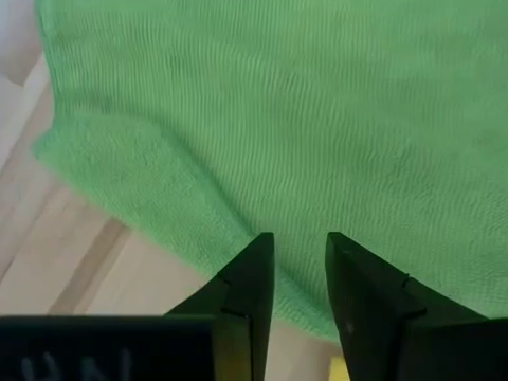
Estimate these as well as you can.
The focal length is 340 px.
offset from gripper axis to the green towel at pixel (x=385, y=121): Right 1.6in; up 1.4in.
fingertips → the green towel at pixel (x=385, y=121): 2.8in.
